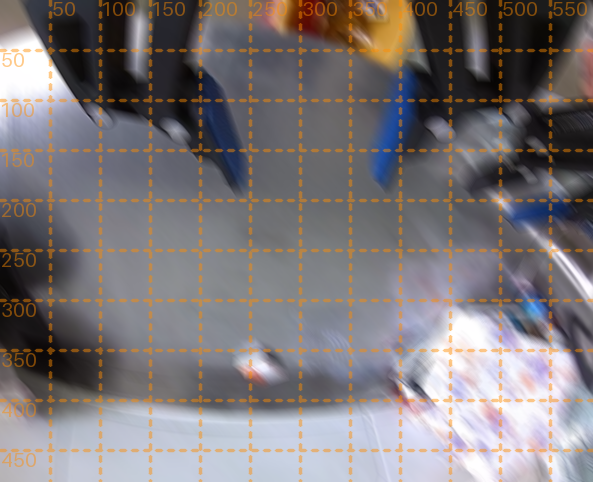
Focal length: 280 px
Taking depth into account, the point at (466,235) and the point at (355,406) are 0.404 m apart.
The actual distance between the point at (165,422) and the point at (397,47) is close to 0.771 m.
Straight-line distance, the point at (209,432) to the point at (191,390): 0.084 m.
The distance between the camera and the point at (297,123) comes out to 0.190 m.
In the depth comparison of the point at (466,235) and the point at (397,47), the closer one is the point at (466,235).
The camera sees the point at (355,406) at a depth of 0.481 m.
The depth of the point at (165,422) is 0.363 m.
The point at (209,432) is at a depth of 0.374 m.
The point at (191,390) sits 0.418 m from the camera.
